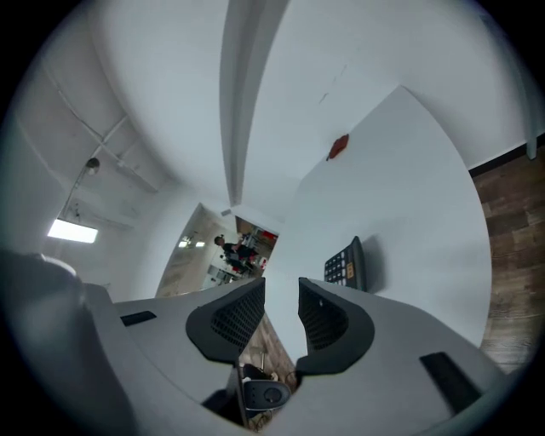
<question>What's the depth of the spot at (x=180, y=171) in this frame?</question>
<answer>152.8 cm</answer>
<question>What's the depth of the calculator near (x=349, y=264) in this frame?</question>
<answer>20.4 cm</answer>
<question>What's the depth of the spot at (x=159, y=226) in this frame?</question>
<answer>180.1 cm</answer>
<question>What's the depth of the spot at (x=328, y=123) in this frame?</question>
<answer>57.1 cm</answer>
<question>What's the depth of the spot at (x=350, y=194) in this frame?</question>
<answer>39.2 cm</answer>
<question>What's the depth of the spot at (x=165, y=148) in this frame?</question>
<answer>107.6 cm</answer>
